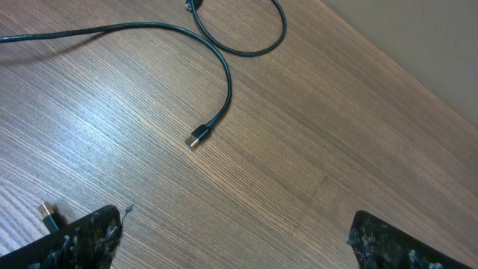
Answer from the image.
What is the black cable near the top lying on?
The black cable is lying on a brown wood-grain surface.
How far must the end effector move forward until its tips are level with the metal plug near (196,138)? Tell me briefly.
184mm forward.
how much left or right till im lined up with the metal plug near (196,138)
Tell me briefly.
Close to 51mm left.
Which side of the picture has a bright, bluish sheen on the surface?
The left side.
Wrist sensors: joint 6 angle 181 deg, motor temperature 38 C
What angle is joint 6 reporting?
Joint 6 is reporting an angle of 181 degrees.
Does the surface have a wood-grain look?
Yes, it does.
